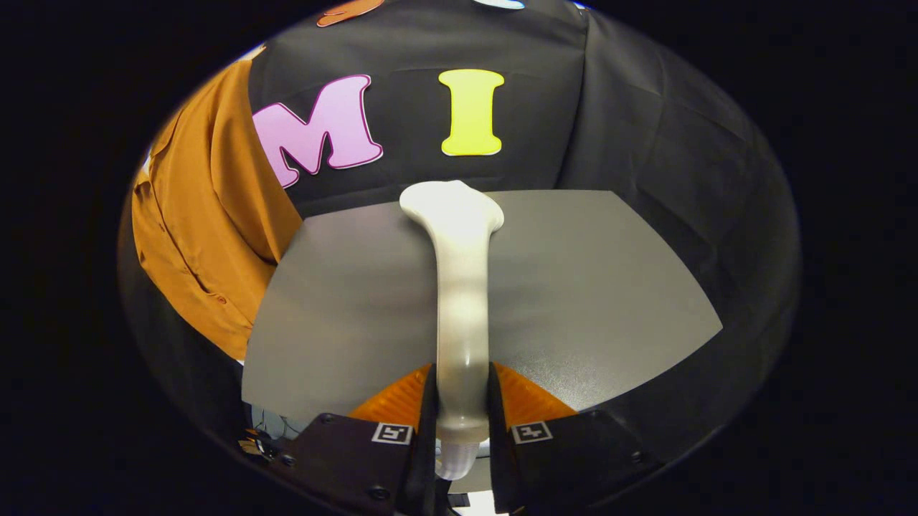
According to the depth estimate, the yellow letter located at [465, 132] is 52 cm from the camera.
